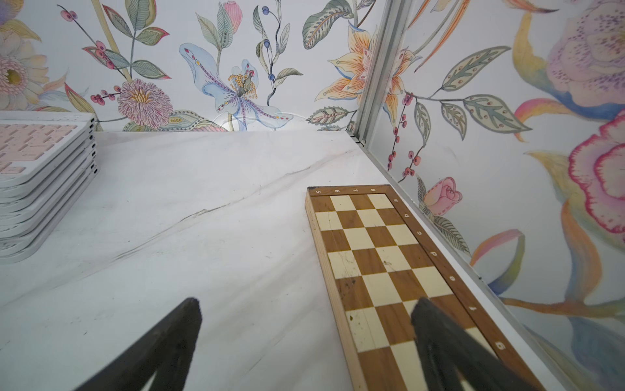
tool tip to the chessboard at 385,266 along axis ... 9 centimeters.
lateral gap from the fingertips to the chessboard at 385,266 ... 7 centimeters to the right.
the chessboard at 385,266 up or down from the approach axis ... Down.
